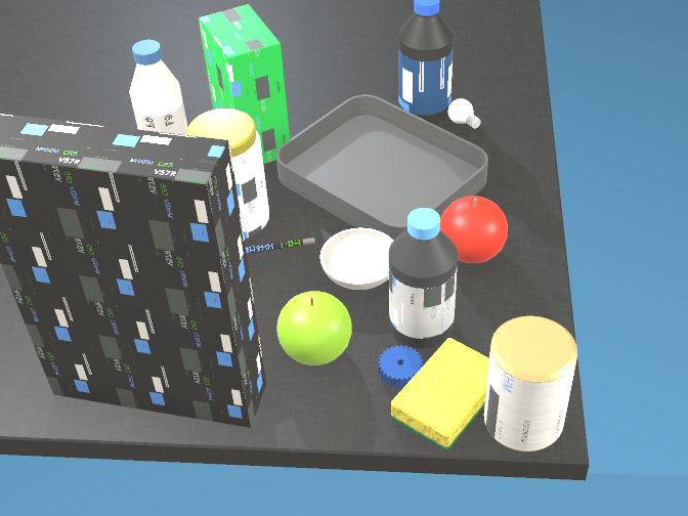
Query: I want to know how far the sponge at <443, 394> is from the camera.
Result: 92.5 centimetres.
Query: What depth does the camera see the gear at <398, 366> at?
Result: 96.9 centimetres.
Query: Could you estimate how far the bottle at <422, 282> is from the camera?
Result: 93.2 centimetres.
Query: Work out whether the surface at <6, 208> or the bowl at <357, 258> is the more distant one.
Result: The bowl at <357, 258>.
Query: From where this photo was taken, how far away is the surface at <560, 424>?
Result: 89.7 centimetres.
Query: At what distance from the camera does the surface at <480, 243> appear?
Result: 103.7 centimetres.
